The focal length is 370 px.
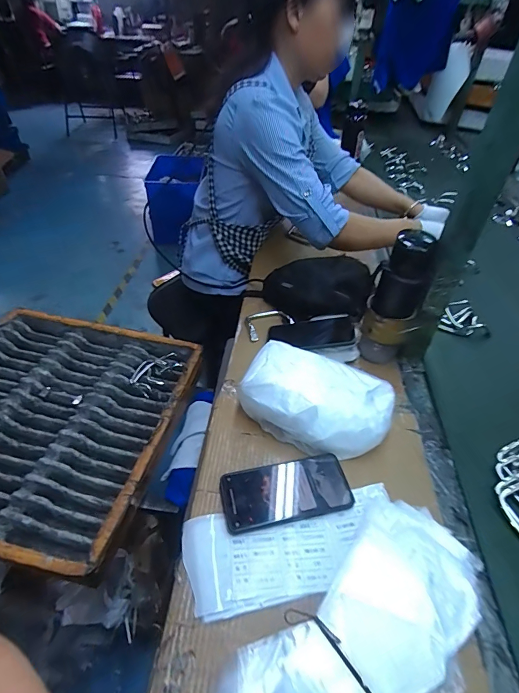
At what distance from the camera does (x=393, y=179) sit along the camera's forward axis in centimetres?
140.3

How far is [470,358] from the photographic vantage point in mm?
767

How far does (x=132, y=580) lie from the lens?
914 millimetres

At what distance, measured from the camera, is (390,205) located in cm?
112.0

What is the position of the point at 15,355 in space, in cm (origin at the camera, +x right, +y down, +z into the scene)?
(-61.8, 2.4, 94.8)

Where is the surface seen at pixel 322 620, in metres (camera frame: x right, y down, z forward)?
(0.062, 0.270, 0.369)

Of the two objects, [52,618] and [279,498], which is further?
[52,618]

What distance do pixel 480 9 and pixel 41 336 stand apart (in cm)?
213.1

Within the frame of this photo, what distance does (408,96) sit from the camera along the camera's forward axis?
6.929 ft

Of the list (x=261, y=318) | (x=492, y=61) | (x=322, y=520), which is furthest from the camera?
(x=492, y=61)

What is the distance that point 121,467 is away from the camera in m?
0.745

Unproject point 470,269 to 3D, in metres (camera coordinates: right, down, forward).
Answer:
(0.529, -0.193, 0.937)

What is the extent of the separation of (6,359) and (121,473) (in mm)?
460

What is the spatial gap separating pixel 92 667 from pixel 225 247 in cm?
105.8

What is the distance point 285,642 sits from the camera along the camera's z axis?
0.361 meters

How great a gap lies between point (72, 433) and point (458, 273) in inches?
30.28

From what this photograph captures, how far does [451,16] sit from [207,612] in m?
2.259

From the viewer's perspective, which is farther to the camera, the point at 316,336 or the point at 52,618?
the point at 52,618

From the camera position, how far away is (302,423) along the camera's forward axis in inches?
20.51

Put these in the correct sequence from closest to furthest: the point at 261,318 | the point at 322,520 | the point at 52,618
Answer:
the point at 322,520 < the point at 261,318 < the point at 52,618

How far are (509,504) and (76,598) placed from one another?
0.899m

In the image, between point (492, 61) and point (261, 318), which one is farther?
point (492, 61)

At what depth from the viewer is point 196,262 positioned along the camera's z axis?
1.008m
